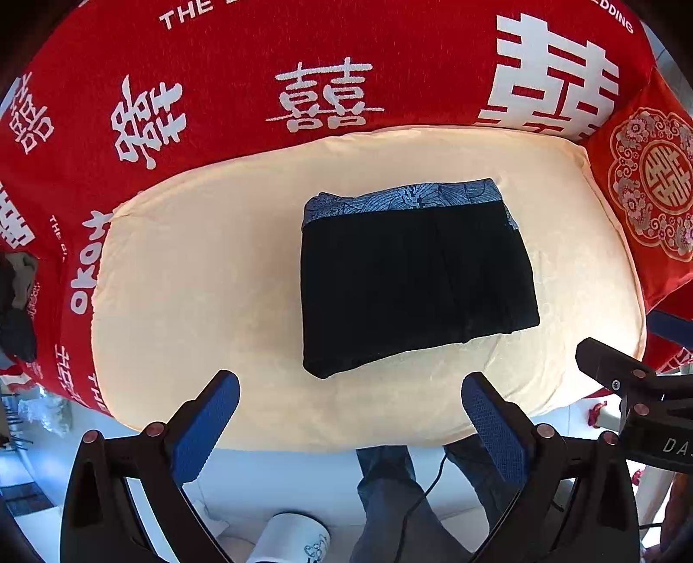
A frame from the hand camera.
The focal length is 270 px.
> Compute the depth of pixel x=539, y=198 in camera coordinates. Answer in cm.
35.1 cm
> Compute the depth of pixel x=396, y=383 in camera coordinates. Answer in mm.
318 mm
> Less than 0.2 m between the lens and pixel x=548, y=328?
No
